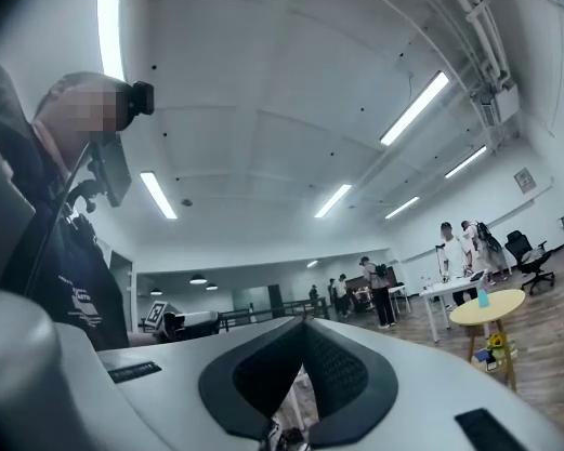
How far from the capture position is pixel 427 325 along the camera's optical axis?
7.214 feet

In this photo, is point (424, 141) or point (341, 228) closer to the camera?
point (424, 141)

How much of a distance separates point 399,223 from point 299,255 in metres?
4.55

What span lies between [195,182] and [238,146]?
1.46 metres

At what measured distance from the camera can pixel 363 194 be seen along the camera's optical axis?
15.387ft

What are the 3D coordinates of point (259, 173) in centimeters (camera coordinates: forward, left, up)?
(383.6, 55.2, 123.3)

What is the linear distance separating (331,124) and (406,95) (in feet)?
5.08

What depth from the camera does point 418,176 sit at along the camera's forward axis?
3858 millimetres

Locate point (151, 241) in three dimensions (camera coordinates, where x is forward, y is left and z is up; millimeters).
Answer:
(3968, 3633, -402)

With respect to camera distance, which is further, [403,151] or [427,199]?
[427,199]

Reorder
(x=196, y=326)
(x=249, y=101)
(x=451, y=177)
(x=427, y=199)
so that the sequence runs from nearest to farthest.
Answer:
(x=196, y=326) < (x=249, y=101) < (x=451, y=177) < (x=427, y=199)

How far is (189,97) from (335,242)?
17.914ft

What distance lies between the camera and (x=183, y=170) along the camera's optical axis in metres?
3.32

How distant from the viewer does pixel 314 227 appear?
5512mm

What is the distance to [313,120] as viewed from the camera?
106.31 inches

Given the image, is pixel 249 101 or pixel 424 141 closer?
pixel 249 101

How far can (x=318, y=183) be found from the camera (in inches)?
171.60

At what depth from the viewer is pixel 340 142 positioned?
3153mm

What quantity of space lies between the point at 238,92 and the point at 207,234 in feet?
11.59

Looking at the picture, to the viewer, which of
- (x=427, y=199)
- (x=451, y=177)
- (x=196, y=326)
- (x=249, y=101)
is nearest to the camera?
(x=196, y=326)

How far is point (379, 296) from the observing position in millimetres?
3374

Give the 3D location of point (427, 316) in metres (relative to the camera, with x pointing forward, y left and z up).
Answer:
(2.600, -3.315, -2.109)

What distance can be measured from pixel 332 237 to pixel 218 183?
4.04 metres
